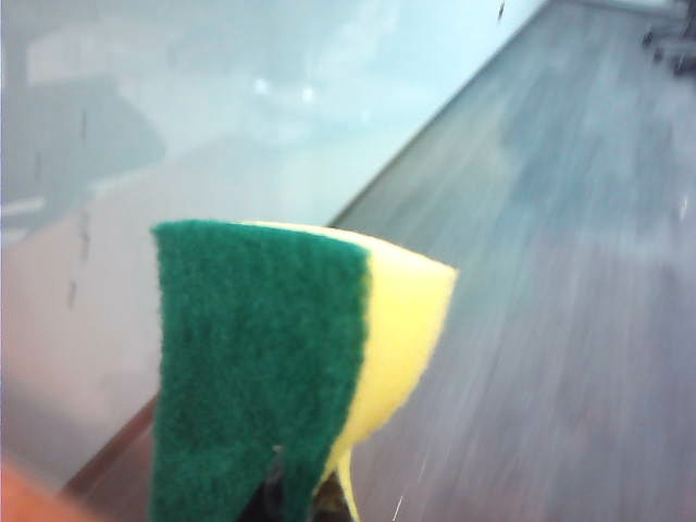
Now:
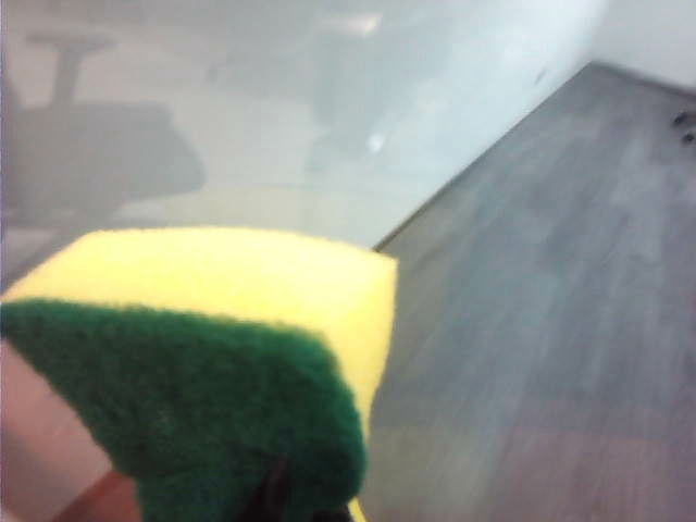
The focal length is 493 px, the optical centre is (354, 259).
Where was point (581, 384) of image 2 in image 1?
[561, 301]
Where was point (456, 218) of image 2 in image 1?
[428, 164]
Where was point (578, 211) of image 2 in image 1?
[550, 141]
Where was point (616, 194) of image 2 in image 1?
[587, 120]
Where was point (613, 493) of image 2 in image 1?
[599, 394]
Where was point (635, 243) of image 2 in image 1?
[609, 163]
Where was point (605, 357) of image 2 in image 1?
[584, 273]
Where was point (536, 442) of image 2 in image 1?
[521, 357]
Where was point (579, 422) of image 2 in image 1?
[561, 335]
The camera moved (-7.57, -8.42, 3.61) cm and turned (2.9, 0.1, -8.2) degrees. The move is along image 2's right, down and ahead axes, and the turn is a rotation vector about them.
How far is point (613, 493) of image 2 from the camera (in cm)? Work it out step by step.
In image 1: (599, 394)
Lens distortion: small
Corrected for the turn = (599, 394) rotated by (-2.9, -0.1, 8.2) degrees = (578, 455)
Parallax in y = 455 - 493 = -38 px
Pixels from centre = 455 - 259 = 196 px
Depth = (focal length · move down - pixels from centre · move ahead) / parallax = (493 · (-8.42) - 196 · 3.61) / (-38) = (-4151.06 - 707.56) / (-38) = -4858.62 / (-38) = 127.9 cm
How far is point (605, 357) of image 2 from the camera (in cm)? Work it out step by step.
In image 1: (584, 273)
Lens distortion: small
Corrected for the turn = (584, 273) rotated by (-2.9, -0.1, 8.2) degrees = (578, 331)
Parallax in x = 578 - 605 = -27 px
Pixels from centre = 578 - 354 = 224 px
Depth = (focal length · move right - pixels from centre · move ahead) / parallax = (493 · (-7.57) - 224 · 3.61) / (-27) = (-3732.01 - 808.64) / (-27) = -4540.65 / (-27) = 168.2 cm
